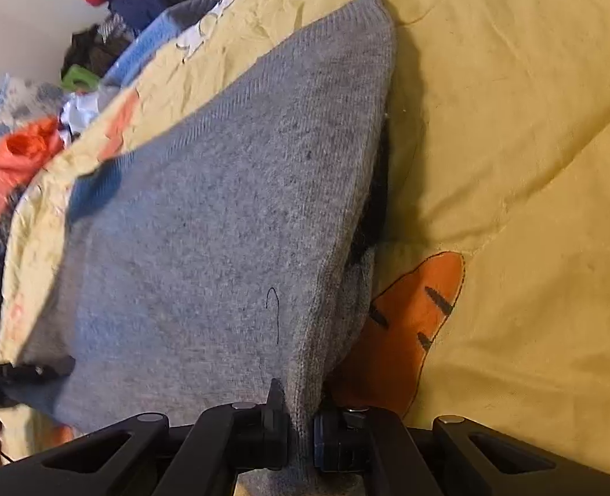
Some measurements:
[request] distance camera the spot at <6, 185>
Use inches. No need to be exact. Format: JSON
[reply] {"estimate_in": 36}
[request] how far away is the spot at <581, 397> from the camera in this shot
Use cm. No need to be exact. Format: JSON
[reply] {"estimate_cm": 9}
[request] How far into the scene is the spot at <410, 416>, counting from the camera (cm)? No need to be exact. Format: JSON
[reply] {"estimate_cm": 13}
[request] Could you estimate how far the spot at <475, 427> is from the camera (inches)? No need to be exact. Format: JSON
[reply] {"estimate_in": 3}
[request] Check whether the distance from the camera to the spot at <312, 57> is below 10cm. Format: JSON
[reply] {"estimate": false}
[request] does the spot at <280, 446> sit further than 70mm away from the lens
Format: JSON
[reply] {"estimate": true}
